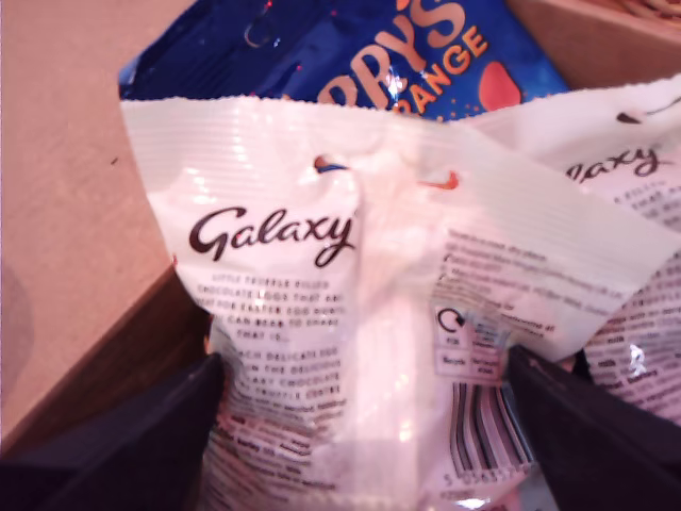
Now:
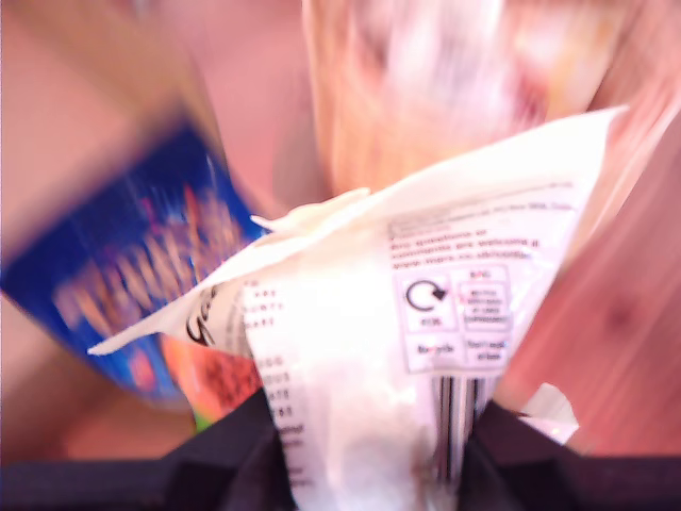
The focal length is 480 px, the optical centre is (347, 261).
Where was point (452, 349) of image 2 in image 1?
moved
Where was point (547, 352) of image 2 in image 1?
out of view
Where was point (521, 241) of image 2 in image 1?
moved
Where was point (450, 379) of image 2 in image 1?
moved
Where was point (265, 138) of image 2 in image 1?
out of view
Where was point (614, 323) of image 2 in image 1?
out of view
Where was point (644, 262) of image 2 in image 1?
out of view
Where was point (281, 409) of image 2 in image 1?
moved
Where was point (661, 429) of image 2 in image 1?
out of view
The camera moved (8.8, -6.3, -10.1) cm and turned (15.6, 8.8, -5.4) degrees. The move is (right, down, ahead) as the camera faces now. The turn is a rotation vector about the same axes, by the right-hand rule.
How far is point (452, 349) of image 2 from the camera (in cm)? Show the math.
In image 1: it moved, so can't triangulate
Depth ≈ 8.6 cm
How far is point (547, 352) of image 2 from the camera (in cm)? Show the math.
In image 1: out of view, so can't triangulate
Depth ≈ 32.4 cm
